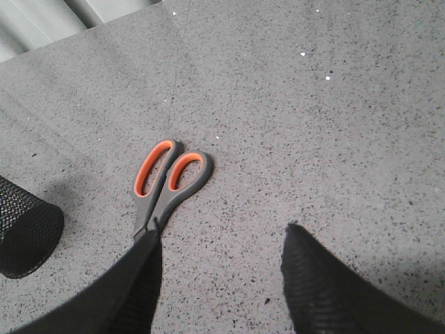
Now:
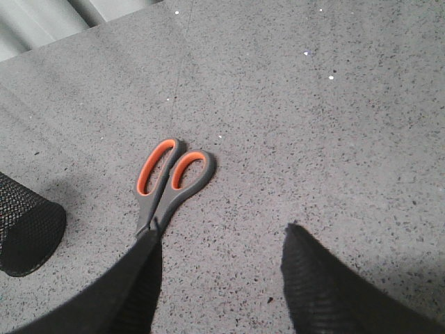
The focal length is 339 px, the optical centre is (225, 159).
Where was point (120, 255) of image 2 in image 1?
[118, 257]
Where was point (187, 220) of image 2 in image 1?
[184, 221]
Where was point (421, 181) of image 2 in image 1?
[417, 181]
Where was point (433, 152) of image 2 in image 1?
[429, 152]
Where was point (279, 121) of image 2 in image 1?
[276, 122]
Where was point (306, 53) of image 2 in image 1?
[303, 53]
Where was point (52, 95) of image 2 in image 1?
[50, 96]
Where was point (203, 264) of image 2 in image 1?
[200, 265]
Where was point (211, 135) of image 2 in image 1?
[209, 136]
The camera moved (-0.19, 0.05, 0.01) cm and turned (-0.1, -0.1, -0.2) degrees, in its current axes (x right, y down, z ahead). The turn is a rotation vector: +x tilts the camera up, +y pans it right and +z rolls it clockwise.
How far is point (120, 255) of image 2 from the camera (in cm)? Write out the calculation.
In image 1: (118, 257)
Lens distortion: small
Corrected for the turn = (118, 257) rotated by (0.1, 0.1, 0.2) degrees = (118, 256)
Shift in x = 118 - 120 = -2 px, too small to triangulate
Depth ~ 30.6 cm
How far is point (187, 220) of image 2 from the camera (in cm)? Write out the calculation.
In image 1: (184, 221)
Lens distortion: small
Corrected for the turn = (184, 221) rotated by (0.1, 0.1, 0.2) degrees = (184, 220)
Shift in x = 184 - 187 = -3 px, too small to triangulate
Depth ~ 29.9 cm
